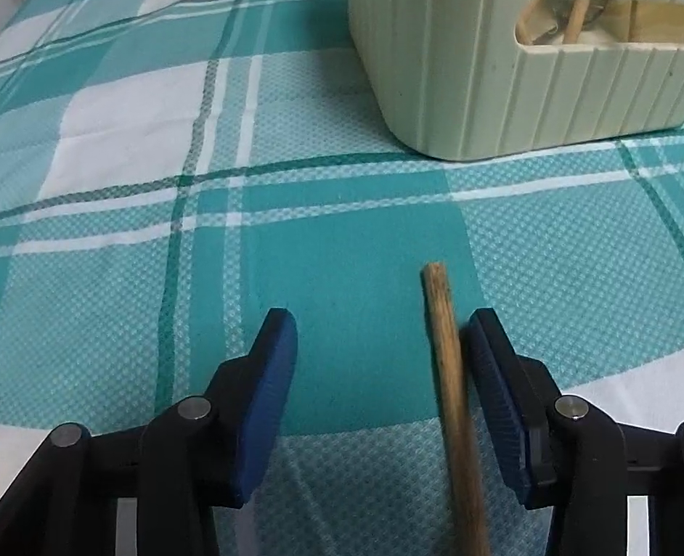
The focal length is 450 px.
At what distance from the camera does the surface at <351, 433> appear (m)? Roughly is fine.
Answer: approximately 0.11 meters
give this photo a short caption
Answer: robot gripper over a checked tablecloth
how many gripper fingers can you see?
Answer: there are two gripper fingers.
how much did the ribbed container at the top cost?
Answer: can't tell from the photo
